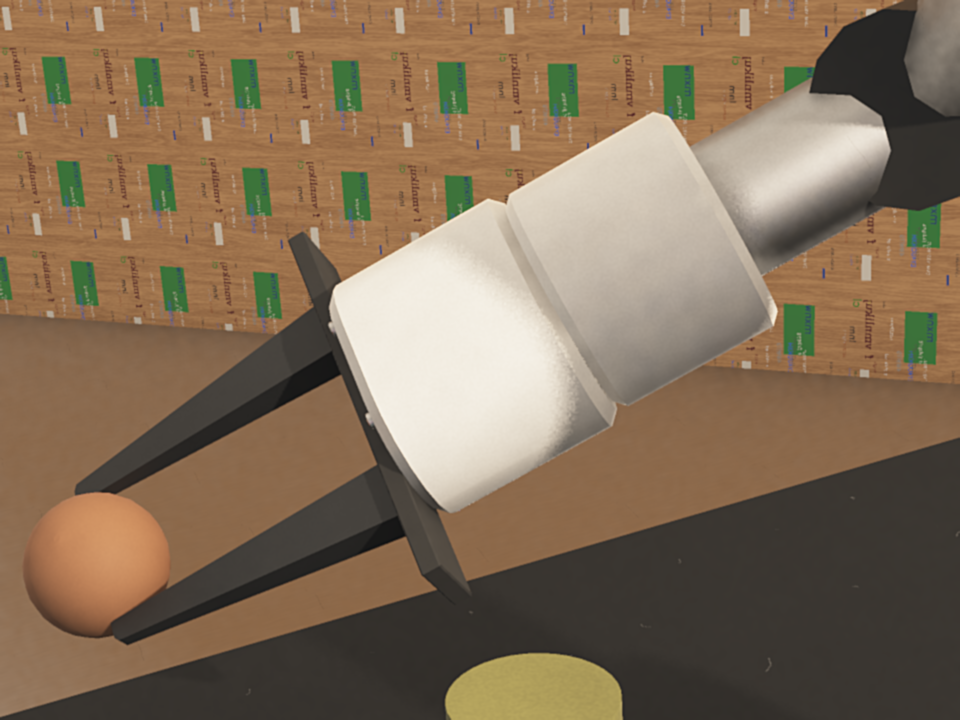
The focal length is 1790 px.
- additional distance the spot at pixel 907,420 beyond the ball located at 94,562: 231.7 centimetres
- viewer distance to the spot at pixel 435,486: 48.9 centimetres
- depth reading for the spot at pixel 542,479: 269.0 centimetres
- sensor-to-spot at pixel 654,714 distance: 59.3 centimetres
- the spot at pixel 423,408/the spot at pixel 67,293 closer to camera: the spot at pixel 423,408
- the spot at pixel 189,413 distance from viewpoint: 53.6 centimetres
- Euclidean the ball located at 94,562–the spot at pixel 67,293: 311.8 centimetres
